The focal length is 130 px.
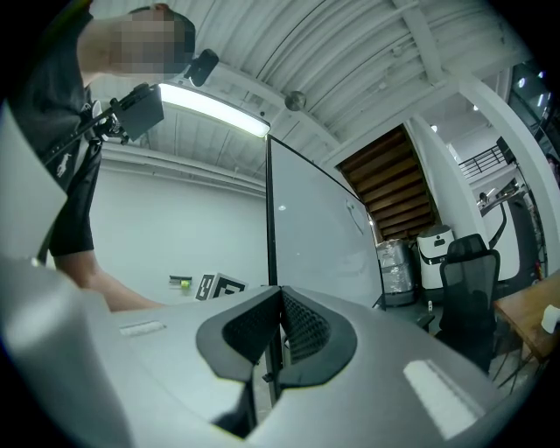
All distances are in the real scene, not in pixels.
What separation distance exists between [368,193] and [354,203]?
71.07 inches

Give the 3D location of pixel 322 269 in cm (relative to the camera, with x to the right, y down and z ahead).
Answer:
(15.2, 17.4, 45.8)

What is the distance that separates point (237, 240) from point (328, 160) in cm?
200.1

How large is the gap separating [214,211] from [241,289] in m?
2.244

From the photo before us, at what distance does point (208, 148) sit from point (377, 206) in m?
3.223

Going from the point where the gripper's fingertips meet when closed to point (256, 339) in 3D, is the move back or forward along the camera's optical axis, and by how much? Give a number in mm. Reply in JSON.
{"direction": "back", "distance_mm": 36}

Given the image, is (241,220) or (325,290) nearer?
(325,290)

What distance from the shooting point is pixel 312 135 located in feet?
5.660

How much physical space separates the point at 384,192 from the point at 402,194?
13.55 inches

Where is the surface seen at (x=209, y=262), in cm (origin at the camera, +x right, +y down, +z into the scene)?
(-109.7, 60.7, 184.5)

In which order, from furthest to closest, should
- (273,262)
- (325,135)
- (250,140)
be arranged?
(250,140)
(325,135)
(273,262)

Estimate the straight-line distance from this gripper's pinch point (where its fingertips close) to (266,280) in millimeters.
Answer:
2407

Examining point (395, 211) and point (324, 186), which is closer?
point (324, 186)

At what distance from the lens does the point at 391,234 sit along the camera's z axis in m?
2.395

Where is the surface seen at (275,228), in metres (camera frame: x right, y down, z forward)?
(-0.017, 0.018, 0.383)

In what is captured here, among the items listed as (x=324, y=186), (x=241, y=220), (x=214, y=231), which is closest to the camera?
(x=324, y=186)

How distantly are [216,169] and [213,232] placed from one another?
3.471 ft

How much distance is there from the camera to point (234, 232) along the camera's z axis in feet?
7.380

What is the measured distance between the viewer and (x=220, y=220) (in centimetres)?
217.0

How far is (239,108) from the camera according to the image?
1.029 meters

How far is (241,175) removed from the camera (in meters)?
2.209

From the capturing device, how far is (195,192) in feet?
6.744

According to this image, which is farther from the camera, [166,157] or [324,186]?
[166,157]

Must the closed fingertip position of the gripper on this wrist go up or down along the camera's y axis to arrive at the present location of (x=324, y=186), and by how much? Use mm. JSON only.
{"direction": "up", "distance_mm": 247}

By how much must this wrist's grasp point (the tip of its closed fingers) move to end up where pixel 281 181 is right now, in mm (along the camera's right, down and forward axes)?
(8, -203, 362)

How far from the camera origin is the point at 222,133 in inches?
62.09

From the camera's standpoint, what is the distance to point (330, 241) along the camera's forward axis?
0.549m
